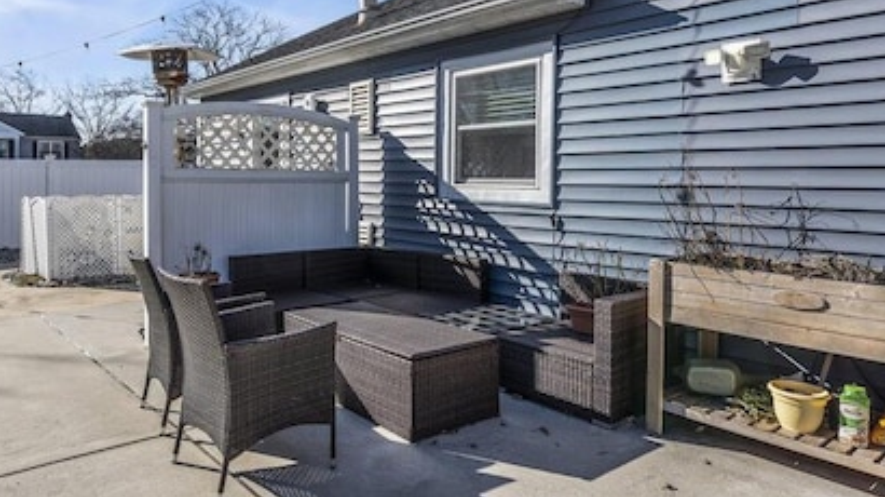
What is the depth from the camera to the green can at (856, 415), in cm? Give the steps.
Opposite edges: (855, 384), (853, 446)
True size across the line of sight: about 26.2 cm
Apparent size = sqrt((855 - 853)^2 + (446 - 384)^2) = 62 px
Focal length: about 650 px
Distance from the camera = focal length * true size / apparent size = 650 * 26.2 / 62 = 274.7 cm
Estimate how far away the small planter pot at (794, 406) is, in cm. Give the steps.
Opposite edges: (770, 396), (830, 396)
True size across the line of sight: about 26.6 cm
Apparent size = 830 - 770 = 60 px
Distance from the camera = focal length * true size / apparent size = 650 * 26.6 / 60 = 288.2 cm
